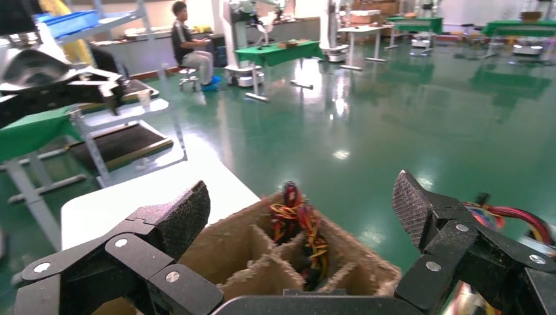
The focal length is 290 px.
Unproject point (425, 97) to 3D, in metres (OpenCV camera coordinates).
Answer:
(1.951, -0.855, 3.838)

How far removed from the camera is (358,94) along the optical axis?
161.57 inches

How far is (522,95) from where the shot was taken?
366.9 cm

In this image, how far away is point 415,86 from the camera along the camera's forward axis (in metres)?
4.260

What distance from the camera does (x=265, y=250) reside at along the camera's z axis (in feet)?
1.592

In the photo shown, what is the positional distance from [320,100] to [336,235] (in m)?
3.702

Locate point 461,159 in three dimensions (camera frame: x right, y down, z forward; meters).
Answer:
(1.587, -0.016, 2.485)

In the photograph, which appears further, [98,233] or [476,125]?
[476,125]

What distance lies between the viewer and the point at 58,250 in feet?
4.972

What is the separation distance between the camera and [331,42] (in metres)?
6.206

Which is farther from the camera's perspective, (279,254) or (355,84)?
(355,84)

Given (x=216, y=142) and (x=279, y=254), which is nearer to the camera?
(x=279, y=254)

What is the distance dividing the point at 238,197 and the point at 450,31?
302.20 inches

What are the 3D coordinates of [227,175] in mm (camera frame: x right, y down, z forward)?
(-213, 59, 1159)

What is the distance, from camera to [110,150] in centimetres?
187.7

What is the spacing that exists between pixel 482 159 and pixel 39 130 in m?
3.069

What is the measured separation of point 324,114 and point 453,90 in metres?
2.007

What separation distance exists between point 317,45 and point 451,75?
89.65 inches

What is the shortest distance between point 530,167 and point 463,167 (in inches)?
20.56

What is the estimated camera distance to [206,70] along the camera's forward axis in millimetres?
4623

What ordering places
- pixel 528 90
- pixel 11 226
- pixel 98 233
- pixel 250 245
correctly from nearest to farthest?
pixel 250 245, pixel 98 233, pixel 11 226, pixel 528 90

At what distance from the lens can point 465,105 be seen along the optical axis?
3.511m

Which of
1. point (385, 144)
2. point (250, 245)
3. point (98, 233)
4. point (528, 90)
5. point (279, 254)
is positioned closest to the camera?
point (279, 254)
